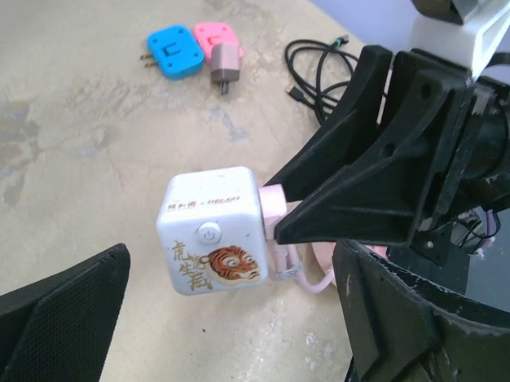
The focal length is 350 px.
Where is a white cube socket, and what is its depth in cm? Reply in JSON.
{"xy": [210, 227], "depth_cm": 17.9}
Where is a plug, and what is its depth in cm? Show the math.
Position in the image: (227, 50)
Endpoints: (225, 42), (225, 94)
Size in pixels = 94 - 42 = 52 px
Physical size ≈ 6.2 cm
Distance from the camera = focal length · physical size / size in pixels = 350 · 6.2 / 52 = 41.7 cm
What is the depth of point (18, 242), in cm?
30.0
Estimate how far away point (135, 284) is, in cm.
32.2
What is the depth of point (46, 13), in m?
0.408
